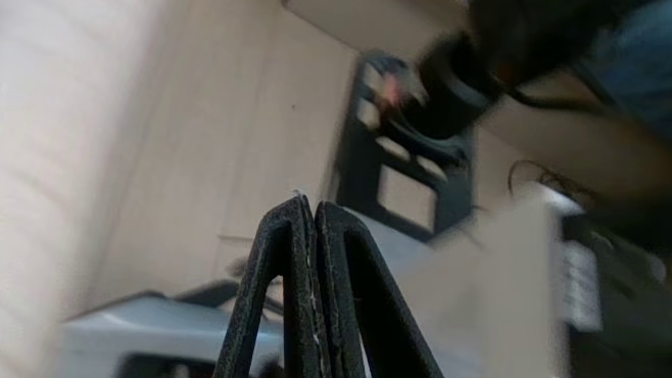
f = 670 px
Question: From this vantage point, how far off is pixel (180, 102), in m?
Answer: 1.299 m.

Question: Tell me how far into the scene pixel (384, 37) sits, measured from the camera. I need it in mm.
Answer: 1624 mm.

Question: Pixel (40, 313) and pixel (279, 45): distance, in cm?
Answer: 136.4 cm.

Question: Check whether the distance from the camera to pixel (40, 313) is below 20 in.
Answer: Yes.

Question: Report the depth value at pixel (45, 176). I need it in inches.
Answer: 10.8 in.

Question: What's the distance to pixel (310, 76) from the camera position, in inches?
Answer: 62.2 in.

